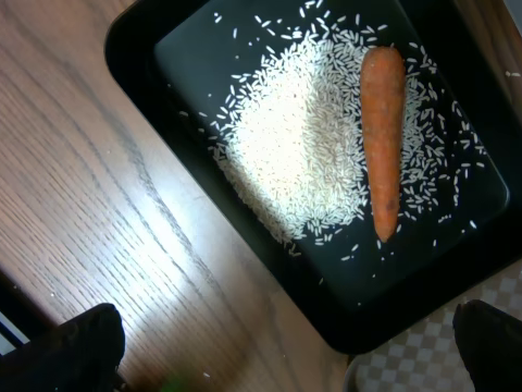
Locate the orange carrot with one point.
x=382, y=131
